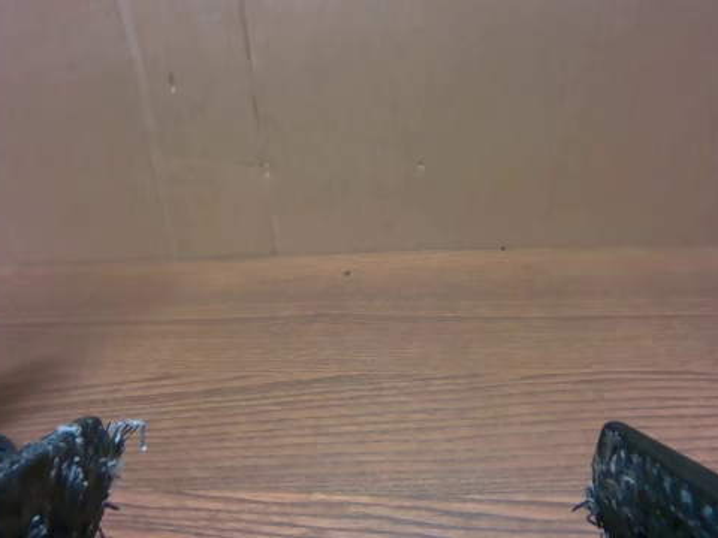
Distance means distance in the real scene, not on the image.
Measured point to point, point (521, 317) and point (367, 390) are 17.7 centimeters apart.
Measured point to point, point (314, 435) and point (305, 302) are 19.9 centimeters apart.
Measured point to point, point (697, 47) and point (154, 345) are 64.1 centimeters apart.
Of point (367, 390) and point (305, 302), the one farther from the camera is point (305, 302).
